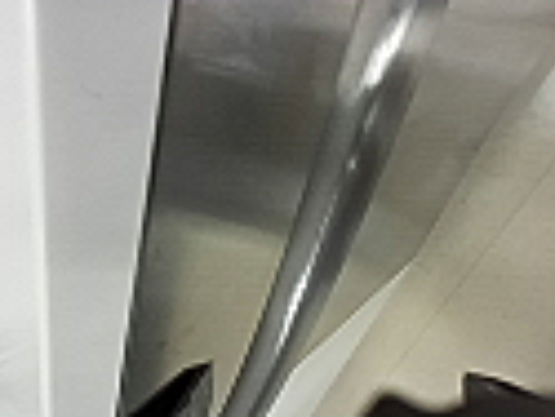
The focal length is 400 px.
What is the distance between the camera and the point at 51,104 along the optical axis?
9.8 centimetres

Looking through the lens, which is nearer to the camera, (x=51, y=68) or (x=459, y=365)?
(x=51, y=68)

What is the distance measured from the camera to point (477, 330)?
0.910 m

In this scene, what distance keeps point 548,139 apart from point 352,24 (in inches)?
29.65

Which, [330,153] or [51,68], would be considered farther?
[330,153]

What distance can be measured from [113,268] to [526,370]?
983 mm

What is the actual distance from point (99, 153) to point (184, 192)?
0.041 m

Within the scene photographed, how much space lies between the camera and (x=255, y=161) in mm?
180

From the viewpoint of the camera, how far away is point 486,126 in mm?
678

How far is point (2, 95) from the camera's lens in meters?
0.116

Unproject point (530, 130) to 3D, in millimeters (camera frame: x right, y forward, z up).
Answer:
(475, 756, 146)

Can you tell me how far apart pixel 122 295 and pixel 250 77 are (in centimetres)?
10.2

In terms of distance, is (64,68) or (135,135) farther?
(135,135)

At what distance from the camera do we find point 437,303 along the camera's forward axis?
956 mm

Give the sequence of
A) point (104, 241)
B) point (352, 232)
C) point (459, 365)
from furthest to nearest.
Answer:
point (459, 365), point (352, 232), point (104, 241)

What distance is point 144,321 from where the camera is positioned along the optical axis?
0.188 metres

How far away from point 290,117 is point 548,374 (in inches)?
37.44

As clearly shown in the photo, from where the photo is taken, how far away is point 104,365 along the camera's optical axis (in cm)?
18.6

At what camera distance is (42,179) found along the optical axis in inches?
4.40

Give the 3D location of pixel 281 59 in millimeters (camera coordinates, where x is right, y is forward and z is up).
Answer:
(2, 154, 57)

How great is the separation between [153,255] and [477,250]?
0.856 metres

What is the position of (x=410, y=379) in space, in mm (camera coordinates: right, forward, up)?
(351, 1060, -452)

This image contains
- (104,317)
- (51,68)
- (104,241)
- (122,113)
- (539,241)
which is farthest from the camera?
(539,241)
